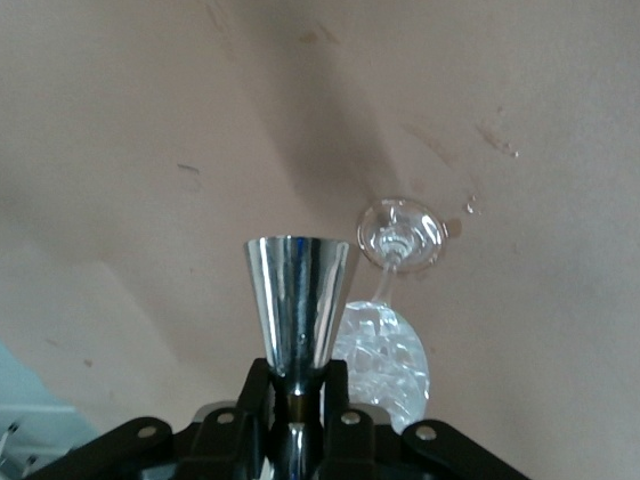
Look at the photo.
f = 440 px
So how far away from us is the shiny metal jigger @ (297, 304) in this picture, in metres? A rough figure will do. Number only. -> 0.14
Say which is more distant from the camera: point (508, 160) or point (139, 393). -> point (139, 393)
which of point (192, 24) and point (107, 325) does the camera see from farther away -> point (107, 325)
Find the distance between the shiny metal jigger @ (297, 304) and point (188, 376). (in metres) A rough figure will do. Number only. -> 0.49
